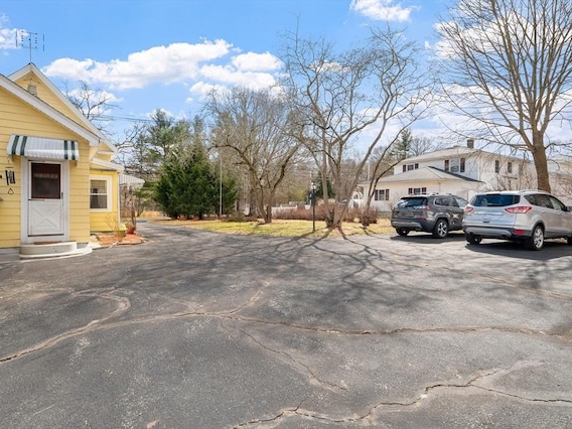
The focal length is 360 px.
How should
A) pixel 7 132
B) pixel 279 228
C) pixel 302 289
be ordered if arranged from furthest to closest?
pixel 279 228 > pixel 7 132 > pixel 302 289

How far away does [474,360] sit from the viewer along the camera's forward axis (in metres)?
3.48

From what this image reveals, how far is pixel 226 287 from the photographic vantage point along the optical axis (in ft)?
19.9

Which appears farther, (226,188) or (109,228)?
(226,188)

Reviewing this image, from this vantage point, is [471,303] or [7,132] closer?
[471,303]

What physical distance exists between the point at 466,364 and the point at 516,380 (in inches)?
15.9

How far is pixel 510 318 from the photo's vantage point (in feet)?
15.3

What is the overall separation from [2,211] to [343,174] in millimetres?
34473

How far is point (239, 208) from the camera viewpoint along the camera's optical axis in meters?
31.9

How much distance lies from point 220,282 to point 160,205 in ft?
85.7

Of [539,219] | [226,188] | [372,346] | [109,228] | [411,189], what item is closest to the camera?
[372,346]

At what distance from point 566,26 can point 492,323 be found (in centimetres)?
1520

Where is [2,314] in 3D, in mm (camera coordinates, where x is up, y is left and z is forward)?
(-1322, 3743, 4704)

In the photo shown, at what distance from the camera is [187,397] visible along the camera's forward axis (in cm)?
279

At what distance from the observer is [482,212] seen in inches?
439

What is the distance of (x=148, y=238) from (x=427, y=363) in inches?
507

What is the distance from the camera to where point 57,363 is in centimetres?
336

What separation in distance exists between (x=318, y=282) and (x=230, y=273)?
1.87m

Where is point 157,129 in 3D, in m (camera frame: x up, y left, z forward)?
(9.45, 14.23, 39.50)

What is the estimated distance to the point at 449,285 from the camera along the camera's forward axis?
6.33 m

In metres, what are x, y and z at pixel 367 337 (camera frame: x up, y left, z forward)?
(-1.38, -0.91, 3.98)

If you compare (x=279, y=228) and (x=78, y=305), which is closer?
(x=78, y=305)

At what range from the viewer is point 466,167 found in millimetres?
33777
